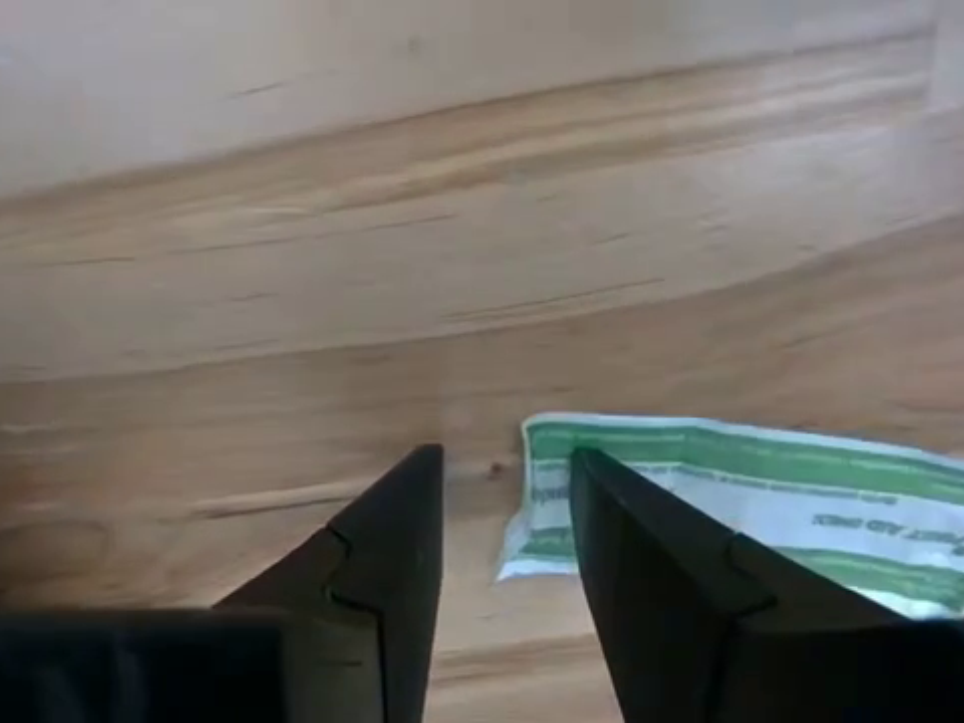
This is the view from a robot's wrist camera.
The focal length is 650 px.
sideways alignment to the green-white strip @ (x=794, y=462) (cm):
right: 5
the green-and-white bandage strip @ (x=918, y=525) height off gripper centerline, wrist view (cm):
down: 1
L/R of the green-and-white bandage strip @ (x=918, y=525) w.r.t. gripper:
right
